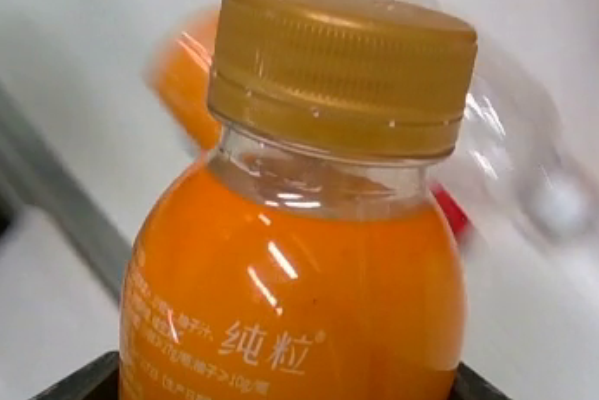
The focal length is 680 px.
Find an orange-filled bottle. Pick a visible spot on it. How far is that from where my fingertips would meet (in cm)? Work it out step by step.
Where the fingertips would meet: at (283, 373), depth ~ 14.9 cm
Orange-filled bottle: at (295, 296), depth ~ 9.5 cm
Forward = object depth - fingertip depth = 9.5 - 14.9 = -5.4 cm
Right of the fingertips ~ 0.4 cm
Down from the fingertips ~ -1.7 cm
Total distance = sqrt(forward**2 + right**2 + down**2) = sqrt((-5.4)**2 + 0.4**2 + (-1.7)**2) = 5.7 cm
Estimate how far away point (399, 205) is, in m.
0.10
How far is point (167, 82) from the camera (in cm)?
34.1
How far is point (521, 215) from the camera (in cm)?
34.5
